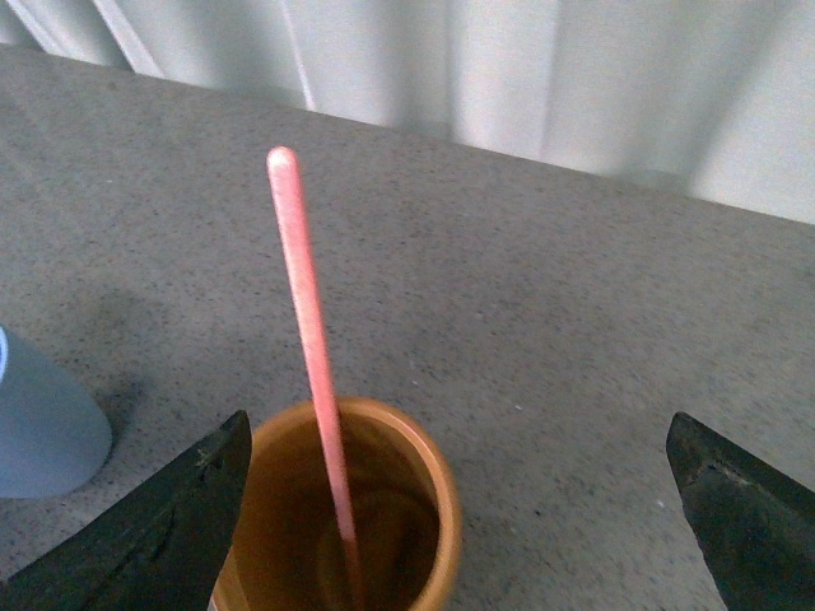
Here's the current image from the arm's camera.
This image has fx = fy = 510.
Question: The light blue plastic cup, left or right of the fingertips, and how much? Roughly is fine. Don't use digits.
Answer: left: nineteen centimetres

Question: How far off is the pink stick from the hand's fingertips? Roughly is fine. Don't use digits.
Answer: seven centimetres

Question: Looking at this wrist-camera photo, should the end effector go up or down to be pointed right at the light blue plastic cup?
Answer: down

Question: would 6 centimetres of forward travel leave the gripper short of the light blue plastic cup
Answer: yep

